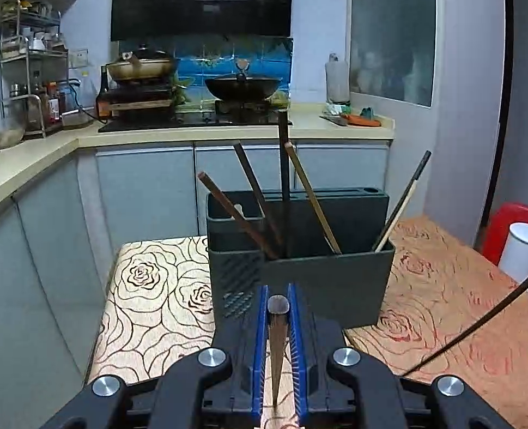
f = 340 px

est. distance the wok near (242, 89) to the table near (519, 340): 119.4cm.
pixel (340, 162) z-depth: 124.7cm.
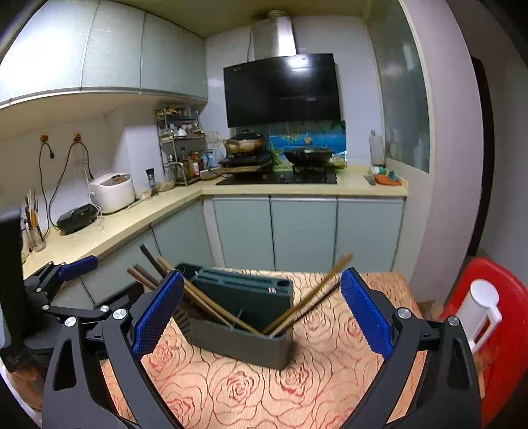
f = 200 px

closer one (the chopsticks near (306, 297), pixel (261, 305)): The chopsticks near (306, 297).
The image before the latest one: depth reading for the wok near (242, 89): 123.7cm.
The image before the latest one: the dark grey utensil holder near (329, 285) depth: 36.6cm.
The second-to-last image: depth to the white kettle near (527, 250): 66.1cm.
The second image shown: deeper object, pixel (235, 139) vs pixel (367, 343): Pixel (235, 139).
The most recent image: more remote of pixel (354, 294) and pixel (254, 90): Pixel (254, 90).
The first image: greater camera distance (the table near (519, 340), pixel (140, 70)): Pixel (140, 70).
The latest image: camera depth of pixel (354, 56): 107.0cm.
